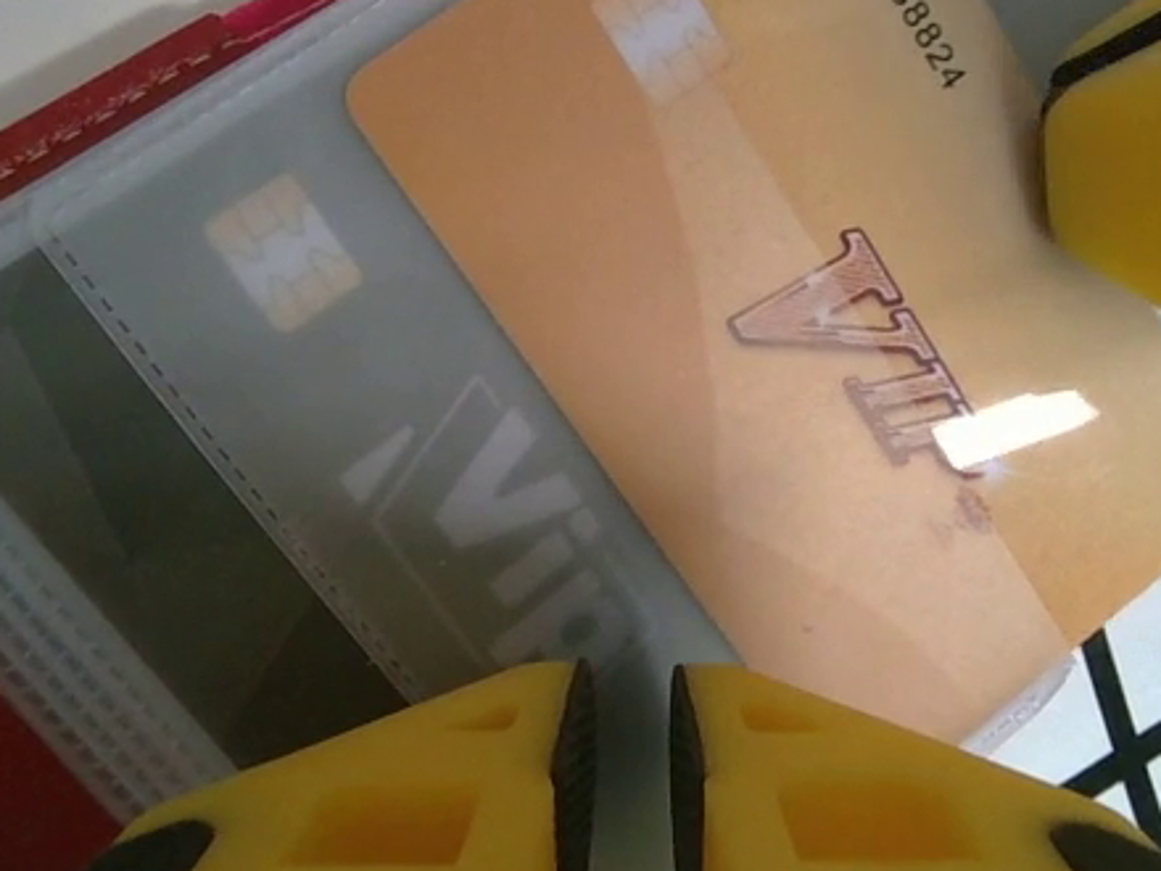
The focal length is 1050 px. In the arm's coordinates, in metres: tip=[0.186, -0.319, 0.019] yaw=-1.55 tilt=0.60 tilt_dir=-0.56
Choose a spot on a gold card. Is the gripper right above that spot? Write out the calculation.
Gold card: at (716, 146)
Going straight down, the gripper lands at: (625, 706)
Error right in the image ≈ 0.007 m
Error up in the image ≈ 0.051 m
Image right, in the arm's axes = (cos(yaw), sin(yaw)) = (cos(-1.55), sin(-1.55)) = (0.021, -1.000)
Image up, in the arm's axes = (-sin(yaw), cos(yaw)) = (1.000, 0.021)
Move = error right × image right + error up × image up = 0.007 × (0.021, -1.000) + 0.051 × (1.000, 0.021) = (0.051, -0.006) m
Goal = tip + move = (0.186, -0.319) + (0.051, -0.006) = (0.237, -0.325) m
Distance to move = √(0.051² + (-0.006)²) = 0.051 m
Lined up (within 0.02 m)? 0.051 ≥ 0.02, so no
